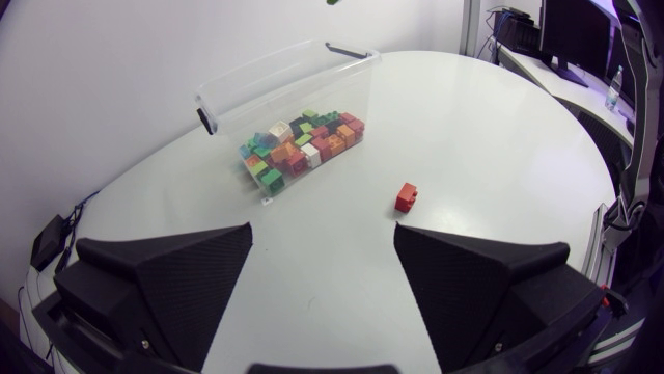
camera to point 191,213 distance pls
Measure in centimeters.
The camera is 39.2 cm from point 191,213.
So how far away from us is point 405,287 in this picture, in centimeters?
26.3 cm or so.
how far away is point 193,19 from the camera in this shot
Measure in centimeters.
Somewhere near 43.7 cm.
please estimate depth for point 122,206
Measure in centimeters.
It's roughly 42.7 cm from the lens.
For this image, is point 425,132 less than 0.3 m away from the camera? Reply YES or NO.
NO
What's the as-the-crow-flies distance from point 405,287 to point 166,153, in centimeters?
Best guess: 63.7 cm.
